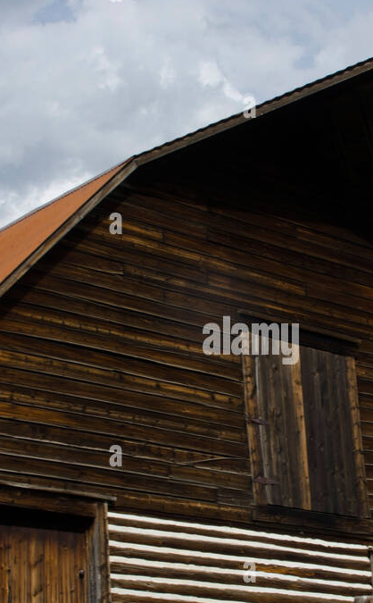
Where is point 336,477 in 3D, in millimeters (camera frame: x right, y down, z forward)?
(2056, 2404, 16336)

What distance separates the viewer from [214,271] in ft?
53.1

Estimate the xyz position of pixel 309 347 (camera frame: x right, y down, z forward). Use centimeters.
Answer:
(172, 65, 1683)

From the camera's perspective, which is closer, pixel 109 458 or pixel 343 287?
pixel 109 458

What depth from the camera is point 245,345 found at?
16134mm

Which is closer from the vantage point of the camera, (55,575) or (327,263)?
(55,575)

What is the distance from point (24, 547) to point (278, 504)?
12.1 feet

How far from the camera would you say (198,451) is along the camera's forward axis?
49.4ft

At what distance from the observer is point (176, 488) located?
14.7 meters

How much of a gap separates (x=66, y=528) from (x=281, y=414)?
360 centimetres

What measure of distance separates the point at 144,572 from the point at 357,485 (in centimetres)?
381

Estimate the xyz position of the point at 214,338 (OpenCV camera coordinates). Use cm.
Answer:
(37, 48, 1582)

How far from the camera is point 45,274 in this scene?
565 inches

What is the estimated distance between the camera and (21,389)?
13676 mm

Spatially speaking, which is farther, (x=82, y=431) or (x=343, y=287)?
(x=343, y=287)

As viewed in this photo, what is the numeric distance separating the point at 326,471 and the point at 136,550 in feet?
10.9

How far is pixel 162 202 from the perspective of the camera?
16.0 meters

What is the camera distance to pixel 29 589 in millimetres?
13243

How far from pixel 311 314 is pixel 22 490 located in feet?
18.0

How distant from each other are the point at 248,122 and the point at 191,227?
5.46ft

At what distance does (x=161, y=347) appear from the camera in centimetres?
1521
